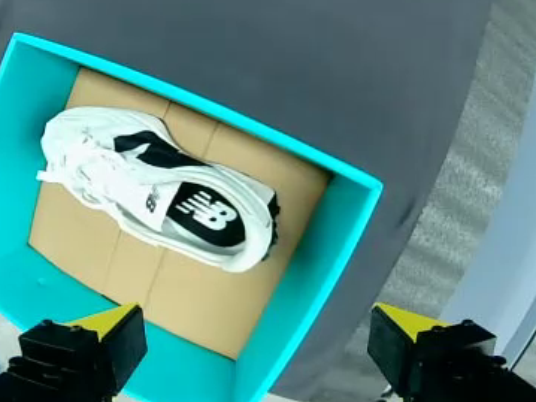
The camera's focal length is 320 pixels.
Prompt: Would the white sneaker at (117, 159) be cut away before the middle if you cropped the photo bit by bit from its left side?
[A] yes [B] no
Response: A

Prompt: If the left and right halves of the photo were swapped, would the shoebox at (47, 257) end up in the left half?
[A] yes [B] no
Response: B

